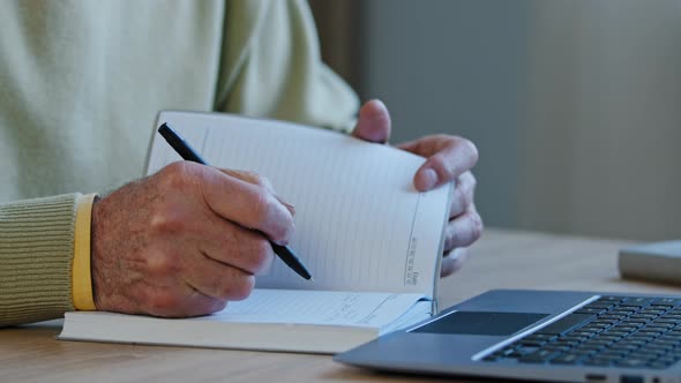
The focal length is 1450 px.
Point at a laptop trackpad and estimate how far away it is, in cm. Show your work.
Location: (480, 323)
Edges: (410, 331), (547, 315)
Apparent span = sqrt((547 - 410)**2 + (331 - 315)**2) = 138 px
True span ~ 7.3 cm
Distance = focal length * true span / apparent span = 1450 * 7.3 / 138 = 76.7 cm
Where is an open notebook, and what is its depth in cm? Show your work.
Location: (330, 240)
Edges: (67, 313), (448, 202)
Apparent span = sqrt((448 - 67)**2 + (313 - 202)**2) = 397 px
True span ~ 23.9 cm
Distance = focal length * true span / apparent span = 1450 * 23.9 / 397 = 87.3 cm
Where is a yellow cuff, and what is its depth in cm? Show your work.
Location: (82, 256)
Edges: (81, 309), (84, 195)
Apparent span = sqrt((84 - 81)**2 + (309 - 195)**2) = 114 px
True span ~ 6.3 cm
Distance = focal length * true span / apparent span = 1450 * 6.3 / 114 = 80.1 cm
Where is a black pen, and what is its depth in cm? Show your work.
Location: (199, 159)
Edges: (162, 125), (311, 279)
Apparent span = sqrt((311 - 162)**2 + (279 - 125)**2) = 214 px
True span ~ 12.3 cm
Distance = focal length * true span / apparent span = 1450 * 12.3 / 214 = 83.3 cm
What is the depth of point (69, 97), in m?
1.083
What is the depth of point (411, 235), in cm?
87.0
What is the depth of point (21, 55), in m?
1.039
